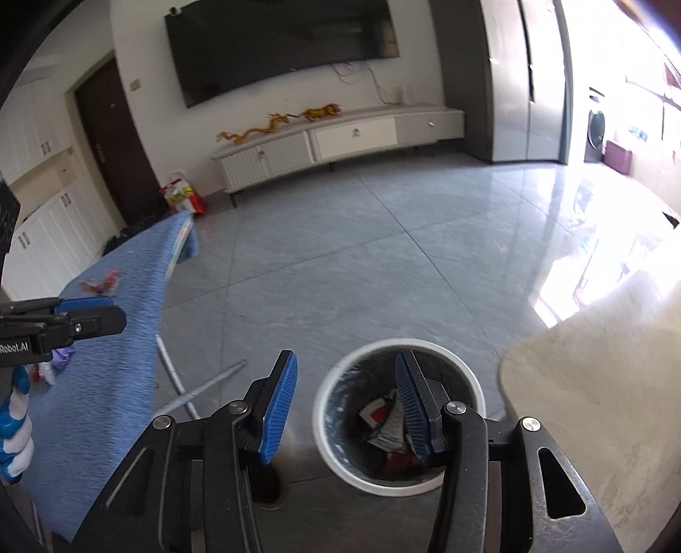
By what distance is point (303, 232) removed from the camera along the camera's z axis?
1219 millimetres

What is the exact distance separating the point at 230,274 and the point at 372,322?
0.683m

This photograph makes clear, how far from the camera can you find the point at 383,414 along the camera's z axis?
44.8cm

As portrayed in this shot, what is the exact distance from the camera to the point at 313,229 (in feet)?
3.994

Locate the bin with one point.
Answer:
[400, 419]

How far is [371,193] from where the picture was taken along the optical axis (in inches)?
55.07

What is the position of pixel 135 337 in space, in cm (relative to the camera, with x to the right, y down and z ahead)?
(-24.1, 5.5, 23.0)

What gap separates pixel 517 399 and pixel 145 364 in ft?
1.164

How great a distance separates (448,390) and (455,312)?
39.9 centimetres

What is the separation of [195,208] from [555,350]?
2070 millimetres

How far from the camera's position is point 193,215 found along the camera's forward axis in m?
1.782

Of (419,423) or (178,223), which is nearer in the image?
(419,423)

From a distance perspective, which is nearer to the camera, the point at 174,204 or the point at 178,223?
the point at 178,223

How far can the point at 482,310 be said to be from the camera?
2.373 feet

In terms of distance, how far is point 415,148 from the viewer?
190.5 cm

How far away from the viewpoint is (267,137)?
4.649ft

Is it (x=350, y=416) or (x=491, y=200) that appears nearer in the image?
(x=350, y=416)

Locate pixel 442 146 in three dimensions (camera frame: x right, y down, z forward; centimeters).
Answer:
(79.5, -118.1, 183.8)
